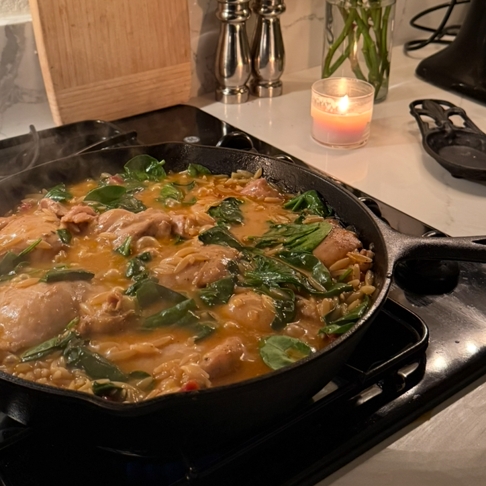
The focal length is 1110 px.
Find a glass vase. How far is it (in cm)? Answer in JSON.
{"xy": [360, 13], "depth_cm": 119.5}
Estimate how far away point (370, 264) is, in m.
0.888
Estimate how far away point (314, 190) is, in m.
0.965
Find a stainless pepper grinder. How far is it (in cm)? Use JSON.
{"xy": [233, 41], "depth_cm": 121.0}
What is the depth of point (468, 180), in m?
1.070
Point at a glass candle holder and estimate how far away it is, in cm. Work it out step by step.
Location: (342, 111)
Edge pixels: (342, 77), (342, 148)
Apparent span = 148 − 77 = 71 px
Real span ≈ 7.1 cm
Distance = focal length × real span / apparent span = 1110 × 7.1 / 71 = 111.0 cm
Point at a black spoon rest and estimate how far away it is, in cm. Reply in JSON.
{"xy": [461, 142], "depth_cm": 111.9}
